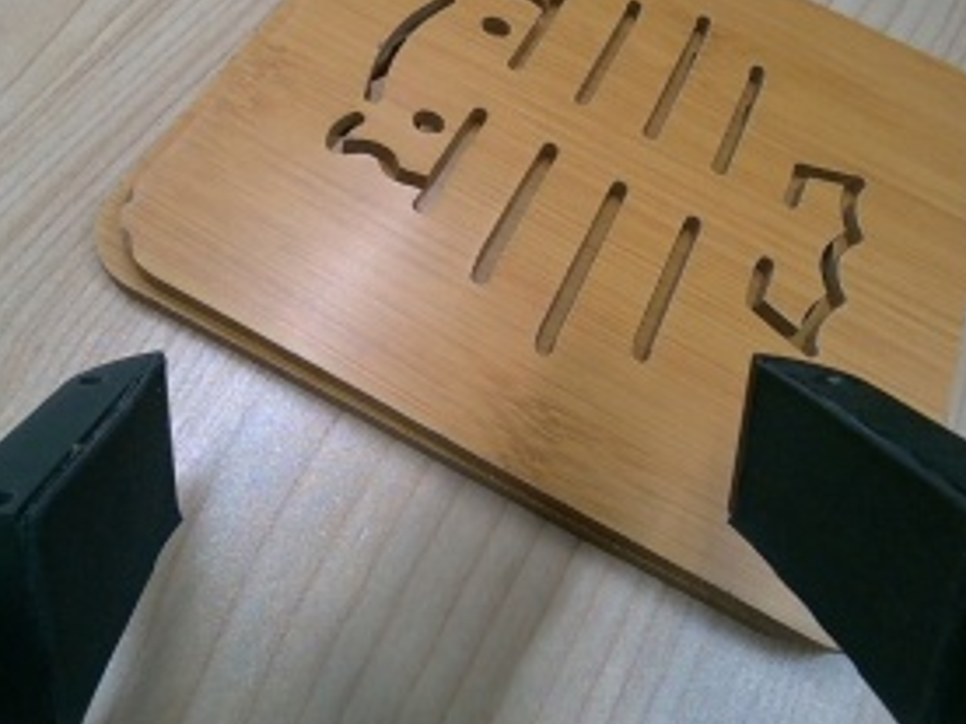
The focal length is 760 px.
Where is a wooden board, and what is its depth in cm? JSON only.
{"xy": [554, 173], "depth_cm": 14.1}
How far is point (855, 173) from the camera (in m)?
0.152
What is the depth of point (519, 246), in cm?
13.3
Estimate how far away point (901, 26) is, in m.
0.186
